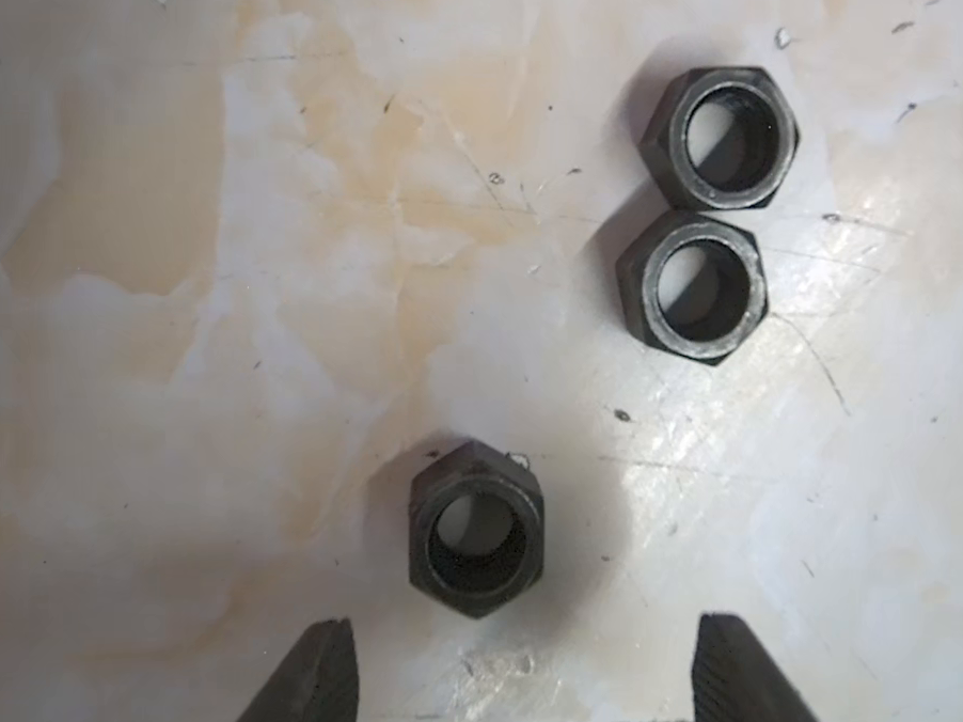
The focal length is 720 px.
[request] How much is the width of the black nut at (489, 534)? Answer in inches. Return JSON.
[reply] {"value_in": 0.8}
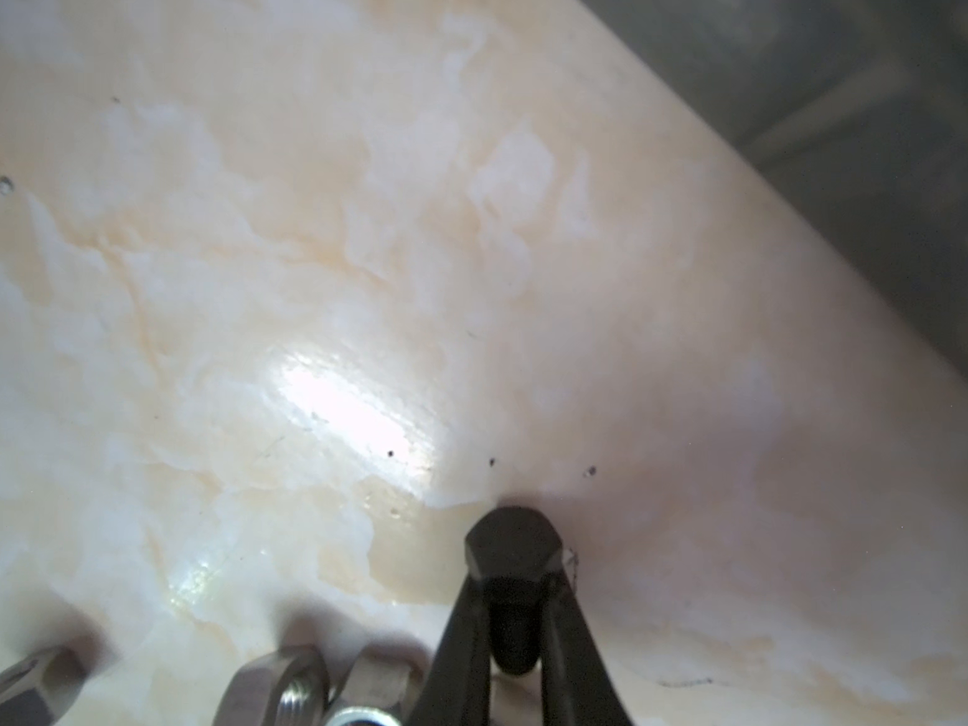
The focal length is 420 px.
[request] How much is the width of the grey hex nut at (513, 542)? Answer in inches. Return JSON.
[reply] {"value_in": 0.8}
